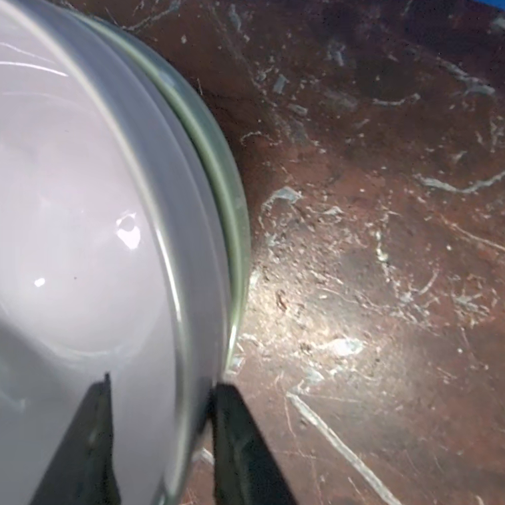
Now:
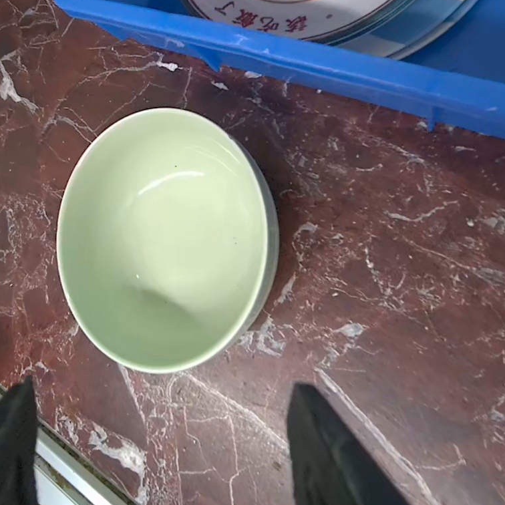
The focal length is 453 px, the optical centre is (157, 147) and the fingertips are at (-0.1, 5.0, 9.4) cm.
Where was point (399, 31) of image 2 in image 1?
out of view
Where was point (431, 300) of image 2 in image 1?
[474, 312]
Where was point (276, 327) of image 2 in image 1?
[230, 337]
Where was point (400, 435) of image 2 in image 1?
[402, 480]
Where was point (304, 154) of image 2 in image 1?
[284, 71]
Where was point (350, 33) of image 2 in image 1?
out of view
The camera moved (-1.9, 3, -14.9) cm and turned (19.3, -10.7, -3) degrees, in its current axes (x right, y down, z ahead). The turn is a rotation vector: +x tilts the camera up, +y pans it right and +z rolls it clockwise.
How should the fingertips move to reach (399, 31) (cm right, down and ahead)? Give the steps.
In image 1: out of view, so can't triangulate
Estimated depth: about 27.8 cm
Right of the camera: about 14.9 cm
Down from the camera: about -6.7 cm
From the fingertips = (right, down, depth) - fingertips = (14.9, -6.7, 27.8) - (-0.1, 5.0, 9.4) = (15.0, -11.7, 18.4) cm
Between the fingers? no
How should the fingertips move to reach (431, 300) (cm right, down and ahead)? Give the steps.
In image 1: (474, 312)
Lens distortion: small
Corrected for the turn = (474, 312) rotated by (-19.3, 10.7, 3) degrees = (714, 610)
Disparity in y = 610 - 300 = 310 px
Pixels from centre = 610 - 147 = 463 px
Depth = (focal length * move down - pixels from centre * move ahead) / disparity = (453 * 3 - 463 * (-14.9)) / 310 = (1359 - (-6898.7)) / 310 = 8257.7 / 310 = 26.6 cm
Right of the camera: about 16.2 cm
Down from the camera: about 8.4 cm
From the fingertips = (right, down, depth) - fingertips = (16.2, 8.4, 26.6) - (-0.1, 5.0, 9.4) = (16.3, 3.4, 17.2) cm
Between the fingers? no
